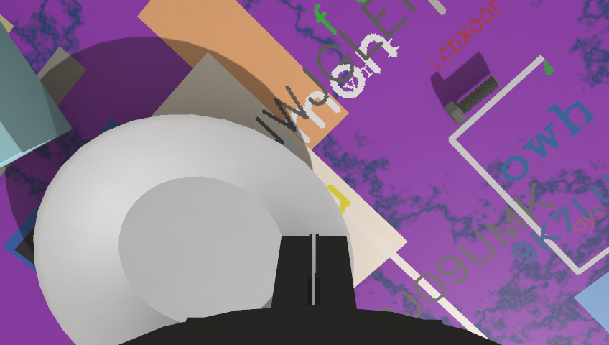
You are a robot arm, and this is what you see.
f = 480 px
the plate @ (172, 226) depth from viewpoint: 8.7 inches.
sensor-to-bolt @ (471, 100) distance: 7.7 inches.
the bolt @ (471, 100) to the plate @ (172, 226) straight line: 5.6 inches.
camera depth of pixel (411, 281): 9.1 inches.
more remote of pixel (147, 251) and pixel (391, 26): Pixel (147, 251).
depth to pixel (114, 52): 7.9 inches.
